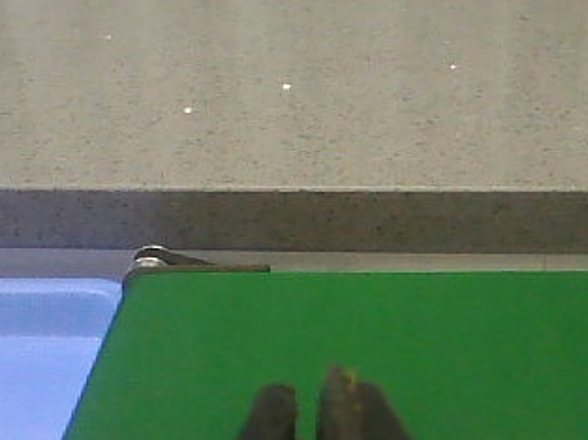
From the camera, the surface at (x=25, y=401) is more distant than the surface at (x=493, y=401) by 12.1 cm.
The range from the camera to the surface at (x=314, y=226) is 53.2 cm.
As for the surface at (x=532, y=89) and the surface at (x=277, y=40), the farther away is the surface at (x=277, y=40).
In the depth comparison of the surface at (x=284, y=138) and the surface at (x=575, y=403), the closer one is the surface at (x=575, y=403).
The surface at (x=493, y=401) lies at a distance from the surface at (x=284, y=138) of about 24.5 cm.
